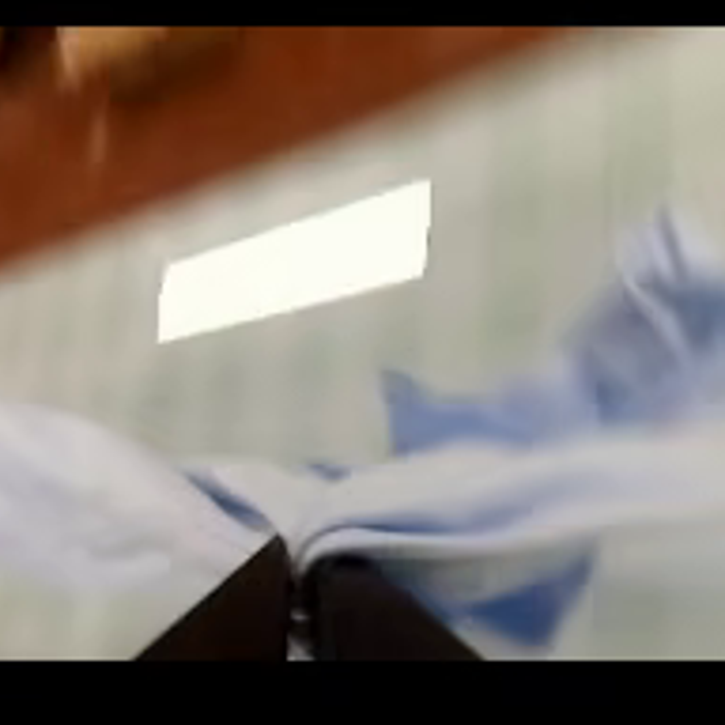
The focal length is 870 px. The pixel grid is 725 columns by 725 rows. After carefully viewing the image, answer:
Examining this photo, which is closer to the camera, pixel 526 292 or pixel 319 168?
pixel 526 292

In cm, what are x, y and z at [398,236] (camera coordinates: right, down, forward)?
(2.6, -9.3, 64.6)

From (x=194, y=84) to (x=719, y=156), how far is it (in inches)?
21.20

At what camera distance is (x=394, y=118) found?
700 mm

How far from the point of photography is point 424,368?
1.909 ft

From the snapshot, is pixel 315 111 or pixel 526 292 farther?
pixel 315 111

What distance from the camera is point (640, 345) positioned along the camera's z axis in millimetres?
509

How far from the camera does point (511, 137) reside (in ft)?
2.026

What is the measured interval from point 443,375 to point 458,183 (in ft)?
0.481

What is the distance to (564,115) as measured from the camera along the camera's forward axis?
60.0cm

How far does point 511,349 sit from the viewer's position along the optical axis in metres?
0.553

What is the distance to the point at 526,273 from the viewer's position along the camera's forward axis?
0.571 metres

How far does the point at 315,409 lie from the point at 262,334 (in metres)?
0.093

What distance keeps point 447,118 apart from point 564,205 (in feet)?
0.457

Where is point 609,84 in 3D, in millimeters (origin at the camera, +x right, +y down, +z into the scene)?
(163, -184, 598)

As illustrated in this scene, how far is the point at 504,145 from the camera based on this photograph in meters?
0.619

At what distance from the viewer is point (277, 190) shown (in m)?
0.741

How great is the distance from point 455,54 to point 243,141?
0.211 metres

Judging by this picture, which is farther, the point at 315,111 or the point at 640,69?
the point at 315,111

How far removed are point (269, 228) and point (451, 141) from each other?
0.167 m

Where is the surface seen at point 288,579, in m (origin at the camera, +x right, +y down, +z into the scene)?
(-0.015, 0.044, 0.173)
